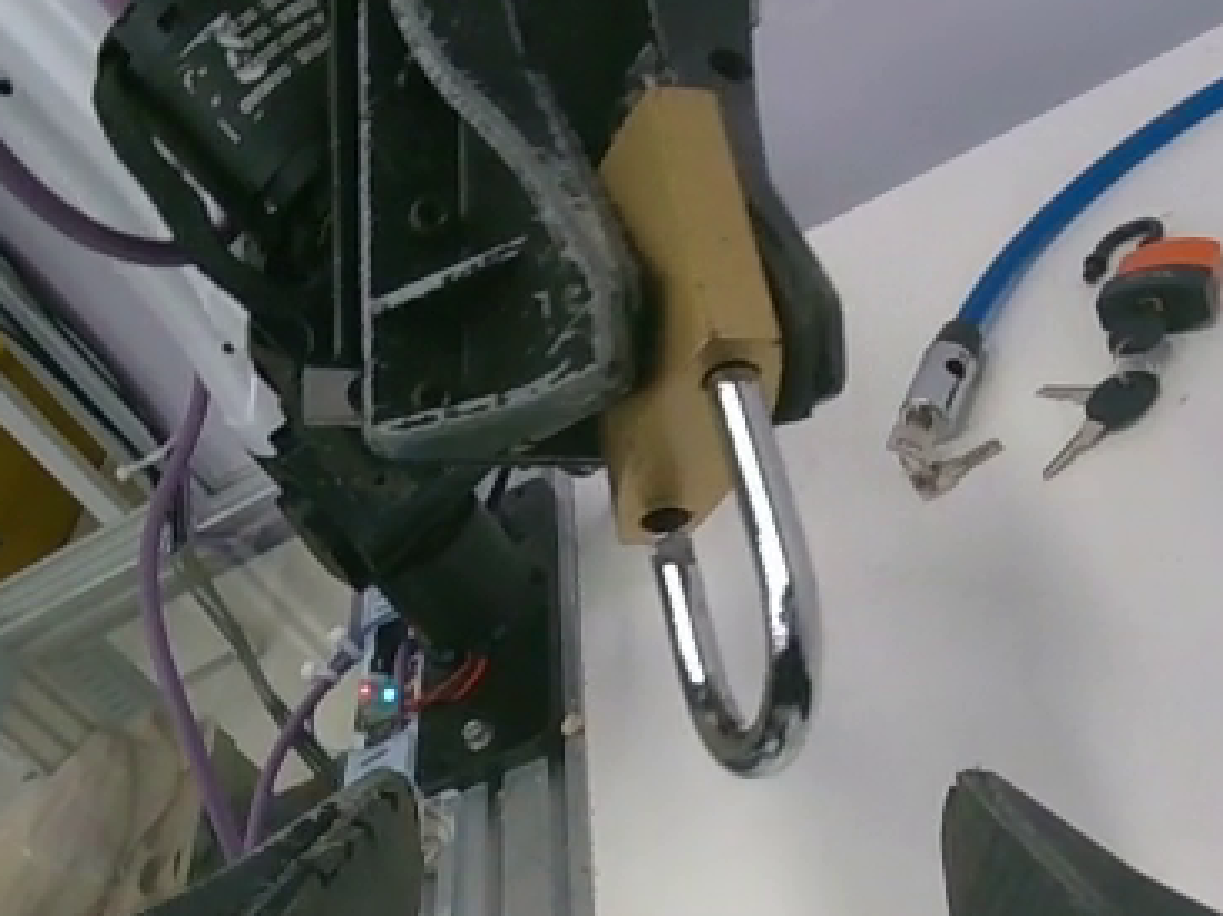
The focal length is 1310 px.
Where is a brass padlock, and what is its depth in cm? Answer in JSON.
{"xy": [686, 446], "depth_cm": 16.0}
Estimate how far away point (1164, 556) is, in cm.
46.2
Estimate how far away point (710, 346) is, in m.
0.15
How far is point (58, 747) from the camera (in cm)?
104.1
